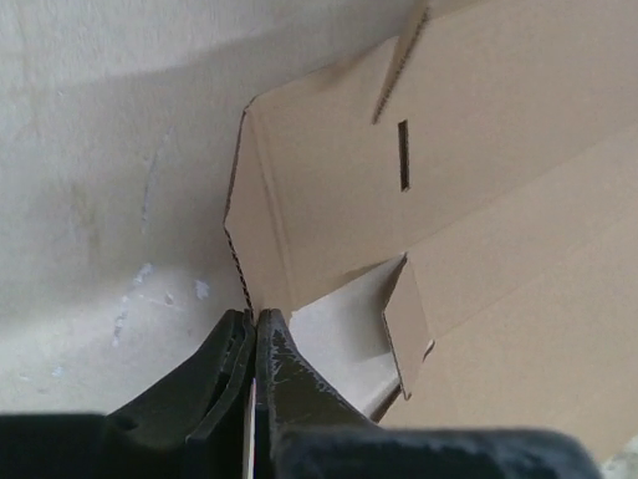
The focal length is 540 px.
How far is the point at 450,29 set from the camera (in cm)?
19.7

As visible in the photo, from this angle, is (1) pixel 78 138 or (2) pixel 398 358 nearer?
(1) pixel 78 138

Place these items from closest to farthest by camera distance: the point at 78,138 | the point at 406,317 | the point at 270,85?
the point at 78,138 → the point at 270,85 → the point at 406,317

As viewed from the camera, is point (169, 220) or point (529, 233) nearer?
point (169, 220)

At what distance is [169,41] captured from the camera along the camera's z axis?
0.158 metres

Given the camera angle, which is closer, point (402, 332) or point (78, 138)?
point (78, 138)

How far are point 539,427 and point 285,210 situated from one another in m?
0.207

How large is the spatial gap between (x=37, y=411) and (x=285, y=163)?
0.388 ft

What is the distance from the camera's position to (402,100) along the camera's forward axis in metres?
0.198

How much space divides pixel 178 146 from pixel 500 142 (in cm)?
13.5

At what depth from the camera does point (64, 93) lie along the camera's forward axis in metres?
0.148

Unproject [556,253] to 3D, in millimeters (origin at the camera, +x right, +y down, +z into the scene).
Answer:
(116, 7, 270)

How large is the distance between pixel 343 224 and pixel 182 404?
0.430 feet

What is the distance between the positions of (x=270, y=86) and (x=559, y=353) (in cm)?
21.4

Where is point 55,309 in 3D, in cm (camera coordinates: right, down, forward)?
(-8.3, 2.2, 16.2)

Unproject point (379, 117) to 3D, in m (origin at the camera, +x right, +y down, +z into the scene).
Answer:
(0.022, -0.044, 0.196)

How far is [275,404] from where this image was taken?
0.080 meters

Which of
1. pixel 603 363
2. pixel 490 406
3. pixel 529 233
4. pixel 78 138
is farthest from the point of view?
pixel 603 363

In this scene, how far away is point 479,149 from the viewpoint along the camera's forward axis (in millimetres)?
224

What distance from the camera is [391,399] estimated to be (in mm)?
246

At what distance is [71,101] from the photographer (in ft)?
0.491

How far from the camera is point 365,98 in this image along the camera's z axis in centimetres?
19.2
